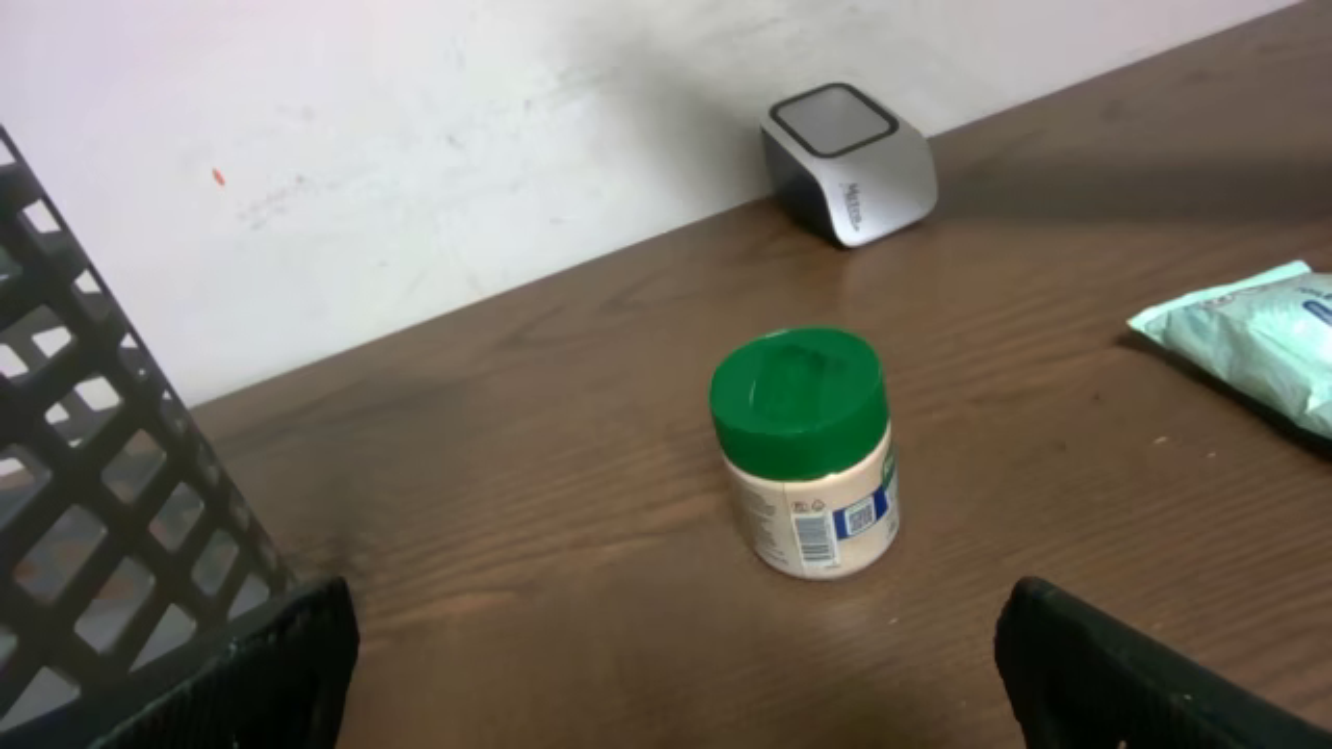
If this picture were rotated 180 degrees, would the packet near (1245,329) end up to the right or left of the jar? Left
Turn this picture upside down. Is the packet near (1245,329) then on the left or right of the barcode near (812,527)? Left
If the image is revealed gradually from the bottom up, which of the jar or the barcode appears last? The jar
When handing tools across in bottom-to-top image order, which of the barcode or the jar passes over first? The barcode
